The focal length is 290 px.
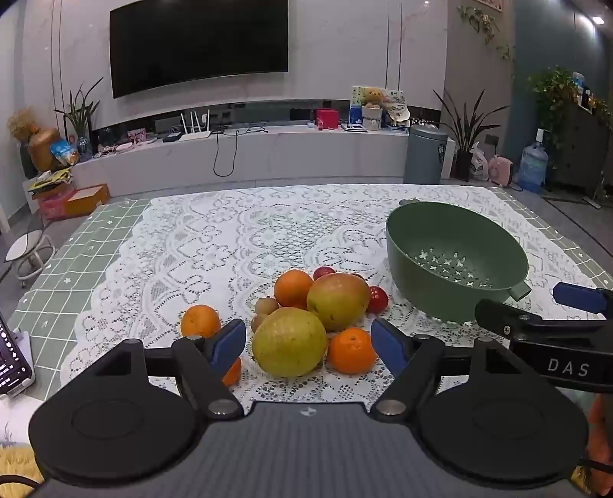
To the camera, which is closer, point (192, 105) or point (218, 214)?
point (218, 214)

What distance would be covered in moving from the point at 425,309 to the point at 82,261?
563 millimetres

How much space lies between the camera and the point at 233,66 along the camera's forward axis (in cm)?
149.0

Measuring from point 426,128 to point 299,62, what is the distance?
946 millimetres

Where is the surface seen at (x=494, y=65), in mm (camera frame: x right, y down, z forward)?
(1572, -1603, 1614)

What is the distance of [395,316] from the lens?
32.6cm

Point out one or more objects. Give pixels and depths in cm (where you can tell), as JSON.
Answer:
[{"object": "mango", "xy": [337, 301], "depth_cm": 28.2}, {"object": "yellow-green fruit", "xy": [289, 342], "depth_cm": 23.7}, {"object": "lace cloth", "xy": [192, 245]}]

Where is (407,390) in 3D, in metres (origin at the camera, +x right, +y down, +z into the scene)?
(0.026, 0.035, 0.065)

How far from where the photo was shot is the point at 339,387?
0.253 metres

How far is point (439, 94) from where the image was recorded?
179.2 centimetres

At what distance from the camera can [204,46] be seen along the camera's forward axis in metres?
1.367

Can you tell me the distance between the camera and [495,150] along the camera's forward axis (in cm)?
209.3

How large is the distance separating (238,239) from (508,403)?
451mm

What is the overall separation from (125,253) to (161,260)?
8.7cm

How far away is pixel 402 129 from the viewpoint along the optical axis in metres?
1.819

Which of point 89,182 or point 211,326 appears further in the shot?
point 89,182

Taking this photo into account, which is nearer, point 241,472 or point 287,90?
point 241,472

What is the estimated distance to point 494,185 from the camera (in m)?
1.936
